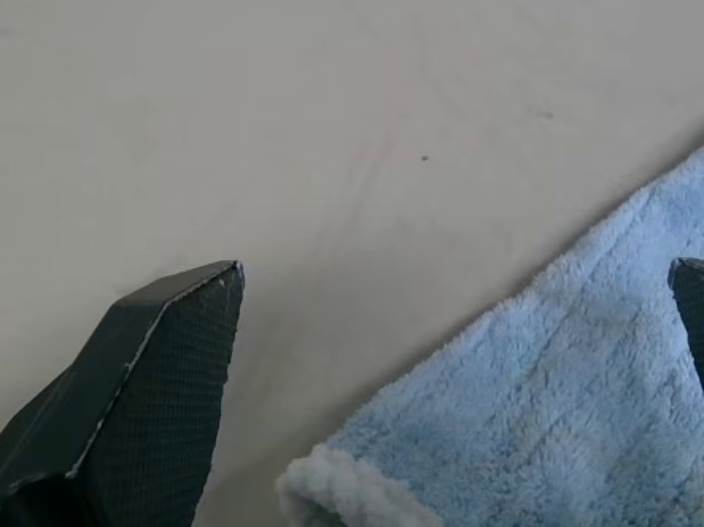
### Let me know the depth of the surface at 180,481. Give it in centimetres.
7.9 centimetres

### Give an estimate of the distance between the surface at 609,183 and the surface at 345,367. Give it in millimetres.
88 millimetres

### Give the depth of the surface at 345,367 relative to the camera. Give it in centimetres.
14.1 centimetres

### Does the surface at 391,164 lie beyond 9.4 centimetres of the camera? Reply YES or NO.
YES

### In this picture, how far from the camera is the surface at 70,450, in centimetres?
6.0 centimetres

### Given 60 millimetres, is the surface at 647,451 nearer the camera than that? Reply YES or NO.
NO

